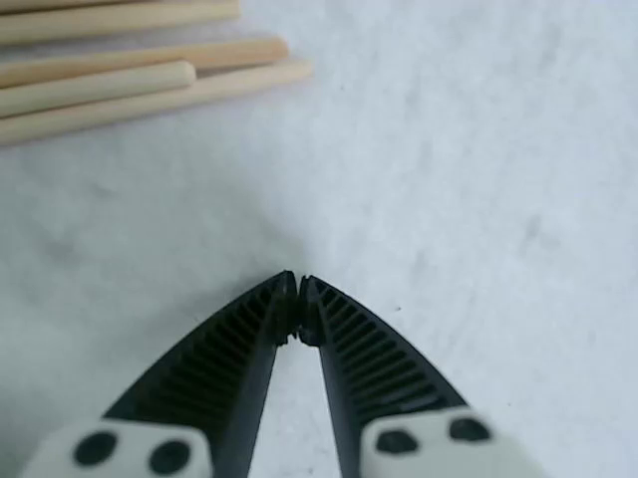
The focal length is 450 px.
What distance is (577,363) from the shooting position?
0.616 ft

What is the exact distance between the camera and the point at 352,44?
0.138 m

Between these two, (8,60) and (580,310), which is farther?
(580,310)

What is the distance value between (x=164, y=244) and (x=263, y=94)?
52 millimetres

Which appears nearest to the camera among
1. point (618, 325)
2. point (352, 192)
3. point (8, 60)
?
point (8, 60)

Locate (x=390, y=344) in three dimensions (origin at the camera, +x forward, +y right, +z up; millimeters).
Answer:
(103, 14, -24)

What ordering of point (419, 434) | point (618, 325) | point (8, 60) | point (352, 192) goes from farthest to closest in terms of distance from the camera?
point (618, 325), point (352, 192), point (8, 60), point (419, 434)

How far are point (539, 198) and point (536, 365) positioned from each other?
67mm

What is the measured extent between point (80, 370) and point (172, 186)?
58mm

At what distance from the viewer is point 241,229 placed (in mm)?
136

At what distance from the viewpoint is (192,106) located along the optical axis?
0.126m

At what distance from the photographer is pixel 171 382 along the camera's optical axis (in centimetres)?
9.2

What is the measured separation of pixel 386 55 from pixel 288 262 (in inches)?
2.84

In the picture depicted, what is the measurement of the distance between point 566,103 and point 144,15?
0.143 meters

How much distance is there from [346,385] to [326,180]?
0.229 feet

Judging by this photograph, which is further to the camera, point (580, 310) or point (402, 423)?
point (580, 310)

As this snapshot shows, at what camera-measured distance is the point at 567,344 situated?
0.184 meters

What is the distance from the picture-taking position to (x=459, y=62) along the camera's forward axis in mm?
149

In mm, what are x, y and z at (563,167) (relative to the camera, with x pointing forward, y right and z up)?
(169, 88, 27)

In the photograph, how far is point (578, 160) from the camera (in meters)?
0.171

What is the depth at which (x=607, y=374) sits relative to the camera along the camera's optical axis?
0.194 m

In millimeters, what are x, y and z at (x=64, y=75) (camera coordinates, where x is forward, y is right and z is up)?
(111, -65, 40)

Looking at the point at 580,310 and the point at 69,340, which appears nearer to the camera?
the point at 69,340
